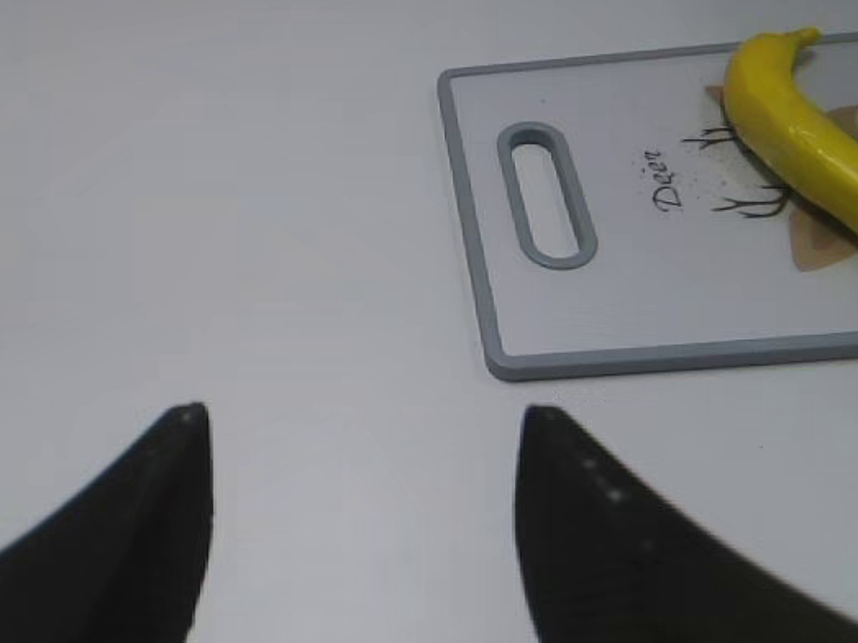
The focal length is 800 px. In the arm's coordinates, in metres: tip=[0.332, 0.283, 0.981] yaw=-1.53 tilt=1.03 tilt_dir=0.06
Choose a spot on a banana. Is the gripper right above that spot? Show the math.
Banana: at (814, 156)
Where the gripper would land: below the image
Gap right in the image ≈ 0.221 m
Gap up in the image ≈ 0.242 m
Image right, in the arm's axes = (cos(yaw), sin(yaw)) = (cos(-1.53), sin(-1.53)) = (0.041, -0.999)
Image up, in the arm's axes = (-sin(yaw), cos(yaw)) = (0.999, 0.041)
Move = gap right * image right + gap up * image up = 0.221 * (0.041, -0.999) + 0.242 * (0.999, 0.041) = (0.251, -0.211) m
Goal = tip + move = (0.332, 0.283) + (0.251, -0.211) = (0.583, 0.072) m
Length of the move = sqrt(0.251^2 + (-0.211)^2) = 0.328 m
Lined up (within 0.02 m)? 0.328 >= 0.02, so no
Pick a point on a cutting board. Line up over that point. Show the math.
Cutting board: at (683, 259)
Where the gripper would land: below the image
Gap right in the image ≈ 0.157 m
Gap up in the image ≈ 0.203 m
Image right, in the arm's axes = (cos(yaw), sin(yaw)) = (cos(-1.53), sin(-1.53)) = (0.041, -0.999)
Image up, in the arm's axes = (-sin(yaw), cos(yaw)) = (0.999, 0.041)
Move = gap right * image right + gap up * image up = 0.157 * (0.041, -0.999) + 0.203 * (0.999, 0.041) = (0.209, -0.149) m
Goal = tip + move = (0.332, 0.283) + (0.209, -0.149) = (0.541, 0.134) m
Length of the move = sqrt(0.209^2 + (-0.149)^2) = 0.257 m
Lined up to begin with (within 0.02 m)? 0.257 >= 0.02, so no
